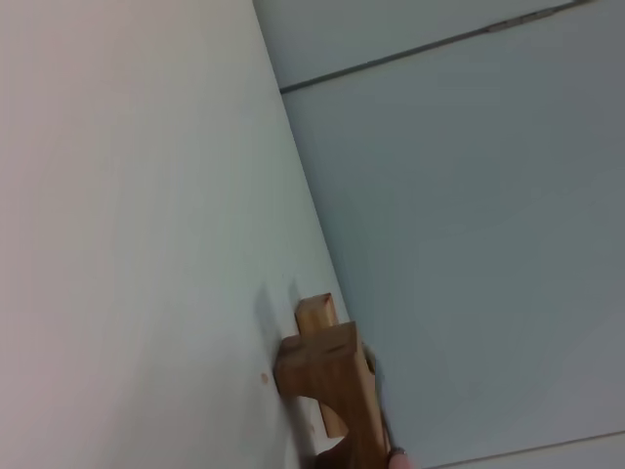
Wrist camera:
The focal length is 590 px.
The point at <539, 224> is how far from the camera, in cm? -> About 49.5 cm.
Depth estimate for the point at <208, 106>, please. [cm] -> About 21.5 cm.
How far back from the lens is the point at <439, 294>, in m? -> About 0.526 m.
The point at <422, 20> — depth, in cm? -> About 43.8 cm.
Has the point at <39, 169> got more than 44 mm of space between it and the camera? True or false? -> True.
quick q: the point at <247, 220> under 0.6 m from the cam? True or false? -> True.
